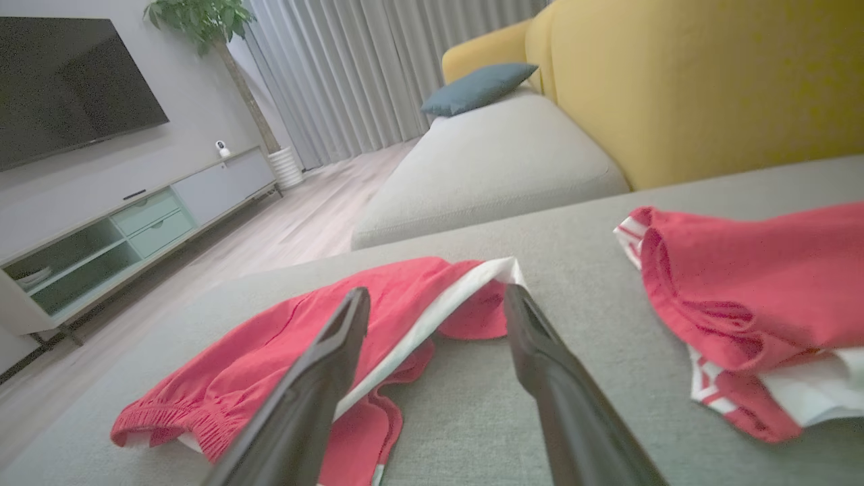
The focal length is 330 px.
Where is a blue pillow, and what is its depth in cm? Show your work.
Position in the image: (475, 90)
Opposite edges: (430, 113), (528, 64)
Apparent span = √((528 − 430)² + (113 − 64)²) = 110 px
Real span ≈ 51.4 cm
Distance = focal length × real span ÷ apparent span = 330 × 51.4 ÷ 110 = 154.2 cm
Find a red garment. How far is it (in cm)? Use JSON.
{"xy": [178, 400], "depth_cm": 25.1}
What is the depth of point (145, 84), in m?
2.319
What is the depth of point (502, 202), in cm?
59.9
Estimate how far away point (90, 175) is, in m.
2.004
